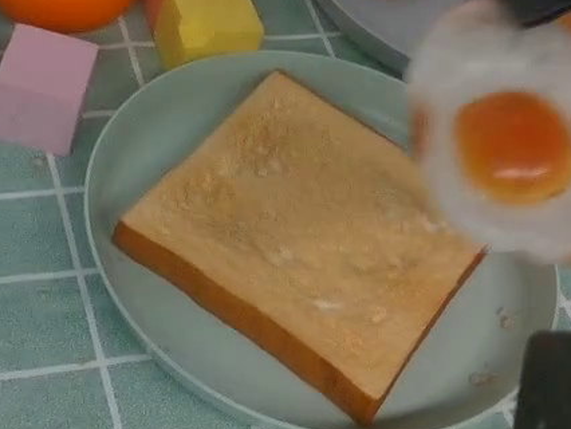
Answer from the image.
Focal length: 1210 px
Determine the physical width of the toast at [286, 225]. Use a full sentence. Measured across, the toast at [286, 225] comes to 4.3 inches.
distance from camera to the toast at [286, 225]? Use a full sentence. Looking through the camera, the toast at [286, 225] is about 18.0 inches away.
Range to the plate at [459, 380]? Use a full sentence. The depth at the plate at [459, 380] is 18.3 inches.
